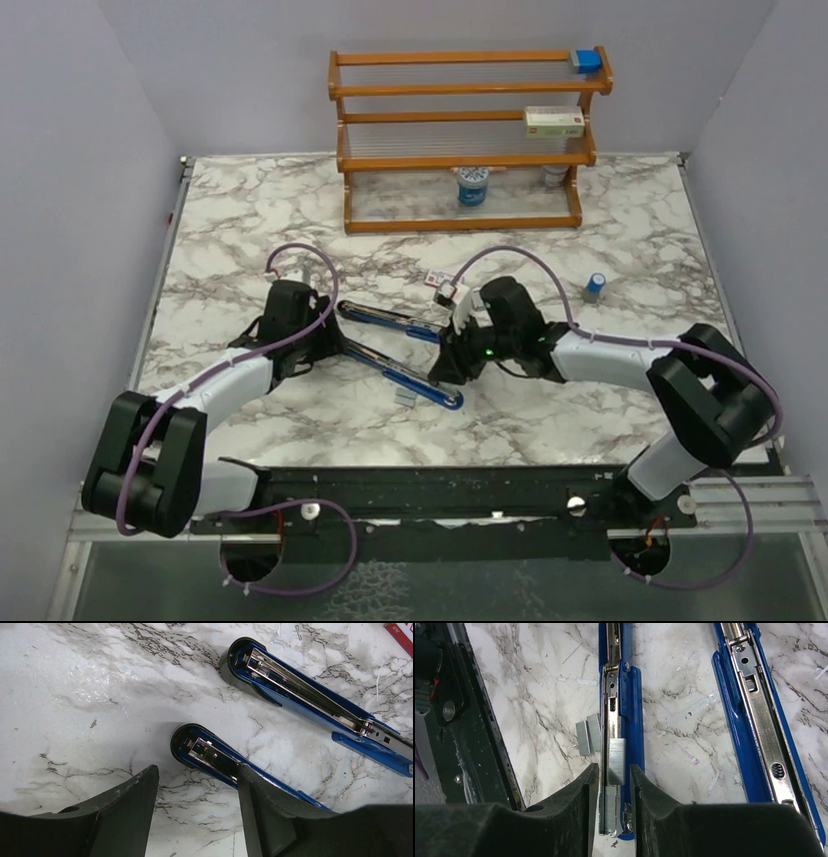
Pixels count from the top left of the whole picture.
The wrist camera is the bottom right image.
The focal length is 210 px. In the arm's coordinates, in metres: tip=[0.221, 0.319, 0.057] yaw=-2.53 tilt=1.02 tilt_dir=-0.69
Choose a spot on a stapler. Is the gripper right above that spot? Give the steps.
Stapler: at (635, 706)
Going straight down, the gripper lands at: (622, 767)
Error right in the picture ≈ 0.003 m
Error up in the picture ≈ 0.050 m
Picture right, in the arm's axes = (cos(yaw), sin(yaw)) = (cos(-2.53), sin(-2.53)) = (-0.819, -0.574)
Picture up, in the arm's axes = (-sin(yaw), cos(yaw)) = (0.574, -0.819)
Move = error right × picture right + error up × picture up = 0.003 × (-0.819, -0.574) + 0.050 × (0.574, -0.819) = (0.026, -0.043) m
Target = tip + move = (0.221, 0.319) + (0.026, -0.043) = (0.247, 0.276) m
Length of the move = √(0.026² + (-0.043)²) = 0.050 m
Lined up (within 0.02 m)? 0.050 ≥ 0.02, so no
